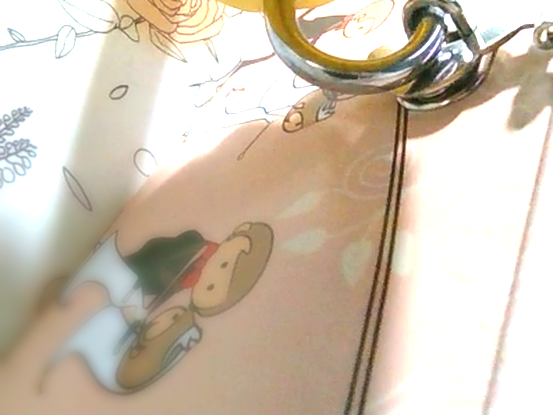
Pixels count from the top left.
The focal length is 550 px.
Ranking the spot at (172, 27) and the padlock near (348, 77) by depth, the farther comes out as the spot at (172, 27).
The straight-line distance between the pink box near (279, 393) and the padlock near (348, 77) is 4.0 centimetres.
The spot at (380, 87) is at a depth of 7.0 centimetres.
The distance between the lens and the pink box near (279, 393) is 5.2 centimetres.
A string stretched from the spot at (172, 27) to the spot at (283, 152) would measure 4.2 centimetres.
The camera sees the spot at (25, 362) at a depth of 7.8 centimetres.
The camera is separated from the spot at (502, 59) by 6.7 centimetres.
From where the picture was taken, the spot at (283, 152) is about 8.2 centimetres away.
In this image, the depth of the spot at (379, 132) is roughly 7.2 centimetres.
